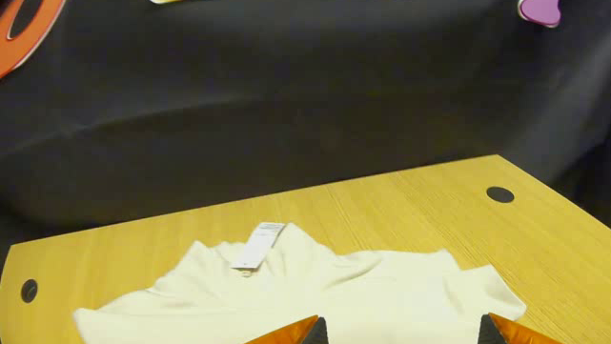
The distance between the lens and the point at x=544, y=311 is 21.4 centimeters.
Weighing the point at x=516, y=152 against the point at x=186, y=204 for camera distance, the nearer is the point at x=186, y=204.
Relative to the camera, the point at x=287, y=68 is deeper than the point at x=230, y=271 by 5.2 centimeters.
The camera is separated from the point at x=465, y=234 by 35.4 centimeters.
